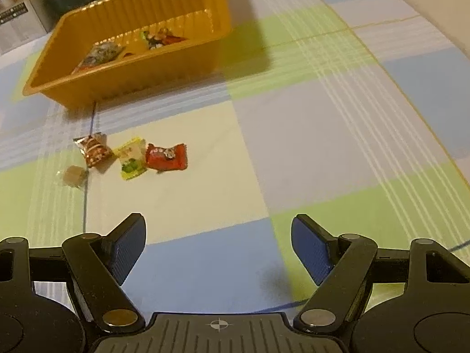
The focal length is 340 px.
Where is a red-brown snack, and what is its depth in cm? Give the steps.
Location: (163, 160)
Endpoints: (146, 157), (186, 157)
Apparent size = 186 - 146 = 40 px
Physical size ≈ 3.9 cm
Distance = focal length × physical size / apparent size = 340 × 3.9 / 40 = 33.1 cm
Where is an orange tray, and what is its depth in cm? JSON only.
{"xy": [188, 2], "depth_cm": 49.2}
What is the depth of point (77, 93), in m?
0.397
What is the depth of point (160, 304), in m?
0.238
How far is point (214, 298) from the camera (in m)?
0.233
